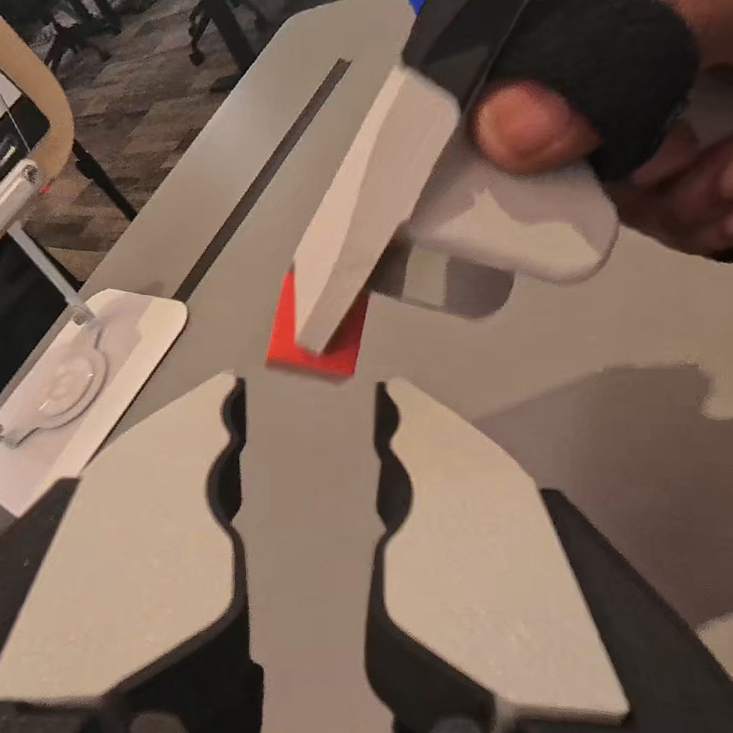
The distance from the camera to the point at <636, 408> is 303 millimeters.
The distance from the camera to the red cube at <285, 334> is 129 millimeters.
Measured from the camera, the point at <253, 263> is 509 millimeters away.
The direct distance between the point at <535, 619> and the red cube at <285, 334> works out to 80 millimeters.
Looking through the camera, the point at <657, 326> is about 327 millimeters away.
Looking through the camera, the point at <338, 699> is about 261 millimeters away.
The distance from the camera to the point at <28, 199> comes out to 399 millimeters.
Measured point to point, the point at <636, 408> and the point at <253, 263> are 333 millimeters apart.
